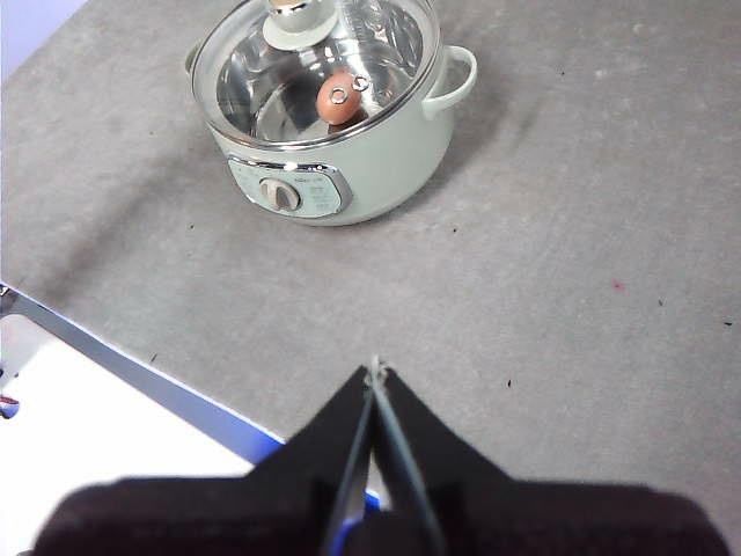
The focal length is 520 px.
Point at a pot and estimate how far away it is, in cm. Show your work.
Pixel: (349, 174)
Edge pixels: (203, 113), (452, 113)
Size in the image = 452 - 203 = 249 px
Real size ≈ 22.9 cm
Depth = focal length · real size / size in the image = 520 · 22.9 / 249 = 47.8 cm
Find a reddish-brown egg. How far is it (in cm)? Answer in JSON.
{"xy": [338, 103], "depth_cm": 52.4}
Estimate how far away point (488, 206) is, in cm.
52.9
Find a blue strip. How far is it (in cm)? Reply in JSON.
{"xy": [129, 353], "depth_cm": 52.6}
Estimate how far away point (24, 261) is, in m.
0.615
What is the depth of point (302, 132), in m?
0.579
